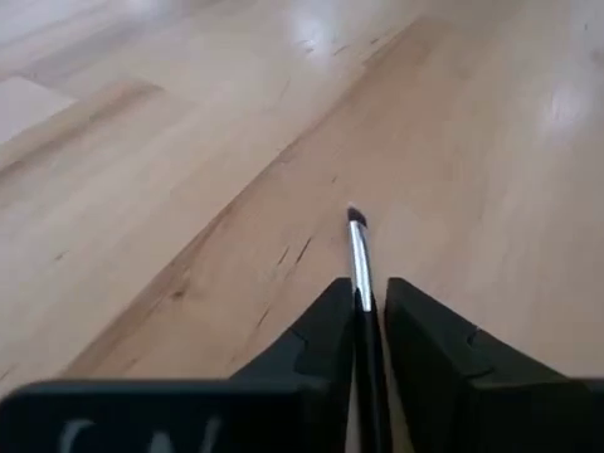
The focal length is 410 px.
Estimate depth: the thin dark makeup brush at [360, 257]. (in cm) No need to be exact. Spell it out.
Ten centimetres
How far from the camera would you say the point at [417, 19] is in cm? No need to be exact. Spell it out.
Sixteen centimetres
Tell me by how much the point at [371, 127] is farther from the camera than the point at [425, 252]. (in cm) No need to be exact. Spell it out.
Three centimetres
What's the depth of the point at [510, 22] in this frame in cm? No need to be exact. Spell it out.
Sixteen centimetres
I want to know how far the point at [103, 180] is from the camera. (in cm) No need to be exact. Spell it out.
Twelve centimetres
Between the point at [327, 68] and the point at [151, 27], which is at greater depth?
The point at [151, 27]
need distance the thin dark makeup brush at [360, 257] to the point at [103, 180]
(in cm) No need to be exact. Spell it out.
Seven centimetres
